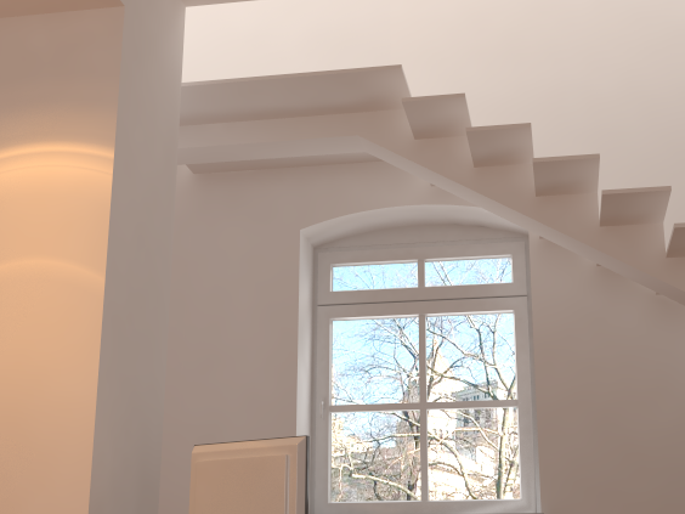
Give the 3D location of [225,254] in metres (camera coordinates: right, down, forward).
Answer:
(-0.68, -0.01, 6.27)

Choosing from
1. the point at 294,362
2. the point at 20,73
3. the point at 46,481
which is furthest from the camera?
the point at 294,362

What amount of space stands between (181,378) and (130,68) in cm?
210

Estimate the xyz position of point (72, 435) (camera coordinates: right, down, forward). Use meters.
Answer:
(-1.01, 0.67, 4.07)

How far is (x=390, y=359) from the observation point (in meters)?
8.05

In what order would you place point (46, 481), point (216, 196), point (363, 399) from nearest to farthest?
point (46, 481)
point (216, 196)
point (363, 399)

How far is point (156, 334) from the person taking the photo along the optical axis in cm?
473

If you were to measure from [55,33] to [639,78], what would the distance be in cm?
324

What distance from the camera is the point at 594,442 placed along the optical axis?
18.2ft

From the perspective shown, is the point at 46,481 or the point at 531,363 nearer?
the point at 46,481

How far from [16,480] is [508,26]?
3.85 meters

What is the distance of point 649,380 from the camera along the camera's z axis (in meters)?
5.57

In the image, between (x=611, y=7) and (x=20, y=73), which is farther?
(x=611, y=7)

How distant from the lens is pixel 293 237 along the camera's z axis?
621 centimetres

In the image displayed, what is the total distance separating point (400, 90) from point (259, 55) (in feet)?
5.03

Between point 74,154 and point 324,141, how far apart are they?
1.60 metres

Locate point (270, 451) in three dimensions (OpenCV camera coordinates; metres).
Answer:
(-0.26, 0.71, 3.94)

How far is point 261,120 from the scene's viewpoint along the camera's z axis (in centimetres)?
572

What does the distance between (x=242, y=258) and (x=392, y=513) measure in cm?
168

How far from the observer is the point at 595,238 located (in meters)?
5.16

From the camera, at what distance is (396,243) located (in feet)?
21.1

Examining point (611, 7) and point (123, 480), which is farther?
point (611, 7)

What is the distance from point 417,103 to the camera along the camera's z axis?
5.11m
